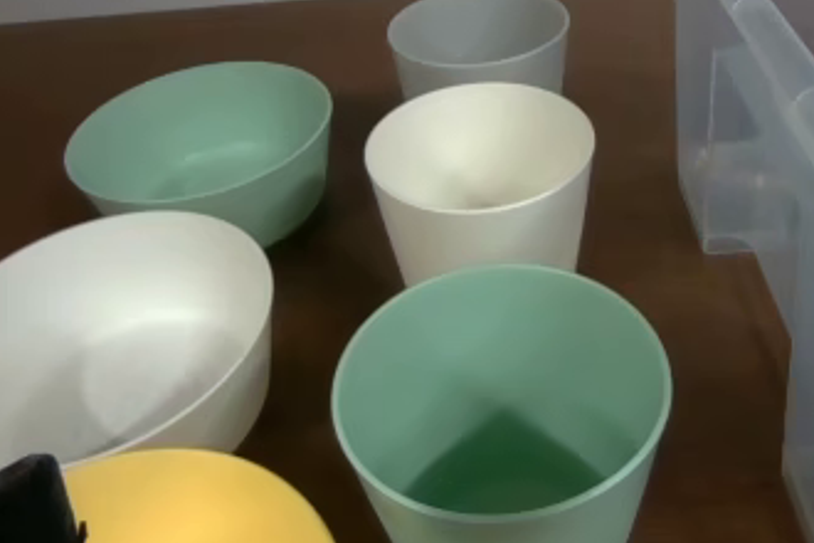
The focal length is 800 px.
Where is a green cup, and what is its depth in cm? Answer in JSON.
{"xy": [501, 373], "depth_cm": 23.2}
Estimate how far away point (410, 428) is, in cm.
22.6
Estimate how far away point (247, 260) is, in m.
0.302
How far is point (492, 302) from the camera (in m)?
0.218
